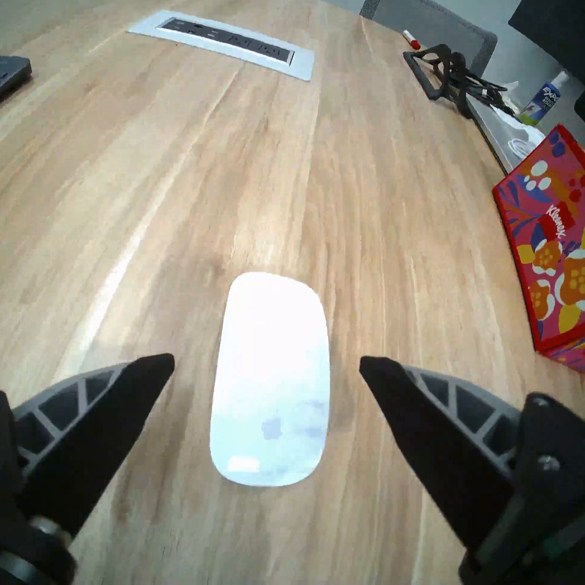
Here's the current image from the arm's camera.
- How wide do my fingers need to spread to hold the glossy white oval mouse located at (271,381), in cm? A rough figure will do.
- Somewhere near 6 centimeters.
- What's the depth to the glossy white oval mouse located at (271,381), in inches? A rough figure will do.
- I'd estimate 6 inches.
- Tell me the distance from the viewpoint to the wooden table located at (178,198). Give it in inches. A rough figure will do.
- 8 inches, roughly.
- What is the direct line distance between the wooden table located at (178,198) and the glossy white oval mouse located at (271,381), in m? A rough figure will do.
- 0.14 meters or so.
